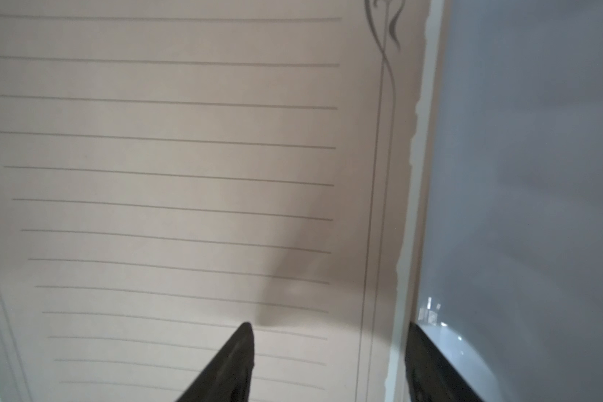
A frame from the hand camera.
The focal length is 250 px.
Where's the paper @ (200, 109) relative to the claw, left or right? Left
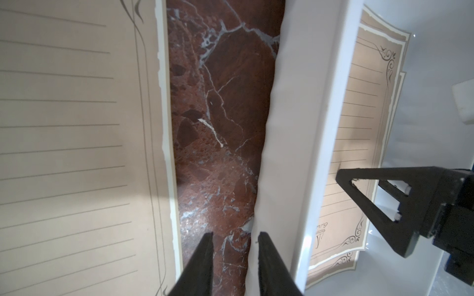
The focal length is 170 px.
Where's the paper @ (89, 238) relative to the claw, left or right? Left
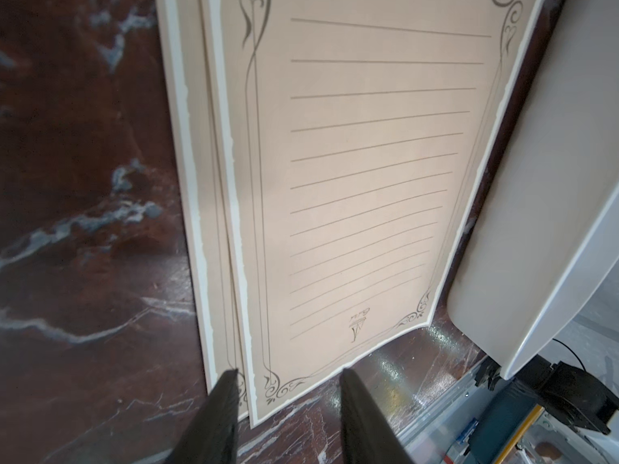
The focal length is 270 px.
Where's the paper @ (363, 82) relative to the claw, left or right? Right
